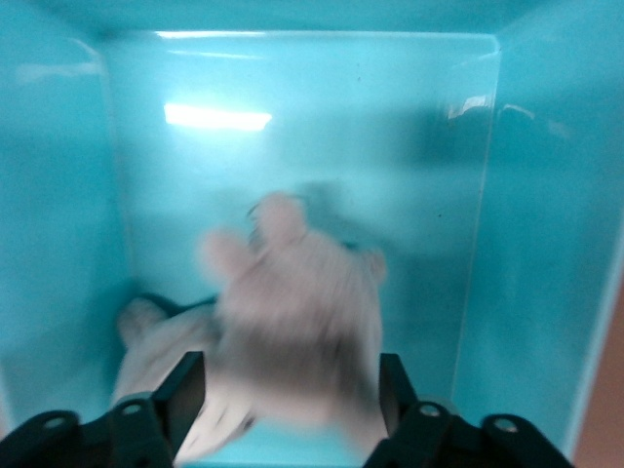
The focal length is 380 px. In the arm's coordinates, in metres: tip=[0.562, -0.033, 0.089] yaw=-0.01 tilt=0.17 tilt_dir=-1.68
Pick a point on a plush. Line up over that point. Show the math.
Plush: at (289, 336)
Spot straight below the gripper: (291, 381)
Gap right in the picture ≈ 0.000 m
Gap up in the picture ≈ 0.020 m
Picture right, in the arm's axes = (cos(yaw), sin(yaw)) = (cos(-0.01), sin(-0.01)) = (1.000, -0.010)
Picture up, in the arm's axes = (-sin(yaw), cos(yaw)) = (0.010, 1.000)
Move = gap right × picture right + gap up × picture up = 0.000 × (1.000, -0.010) + 0.020 × (0.010, 1.000) = (0.000, 0.020) m
Goal = tip + move = (0.562, -0.033) + (0.000, 0.020) = (0.562, -0.013) m
Length of the move = √(0.000² + 0.020²) = 0.02000 m
Already lined up (within 0.02 m)? 0.02000 ≥ 0.02, so no
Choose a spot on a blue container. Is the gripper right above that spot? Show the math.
Blue container: at (447, 134)
Spot straight below the gripper: (291, 381)
Gap right in the picture ≈ 0.087 m
Gap up in the picture ≈ 0.103 m
Picture right, in the arm's axes = (cos(yaw), sin(yaw)) = (cos(-0.01), sin(-0.01)) = (1.000, -0.010)
Picture up, in the arm's axes = (-sin(yaw), cos(yaw)) = (0.010, 1.000)
Move = gap right × picture right + gap up × picture up = 0.087 × (1.000, -0.010) + 0.103 × (0.010, 1.000) = (0.088, 0.102) m
Goal = tip + move = (0.562, -0.033) + (0.088, 0.102) = (0.650, 0.069) m
Length of the move = √(0.088² + 0.102²) = 0.135 m
Lined up (within 0.02 m)? 0.135 ≥ 0.02, so no
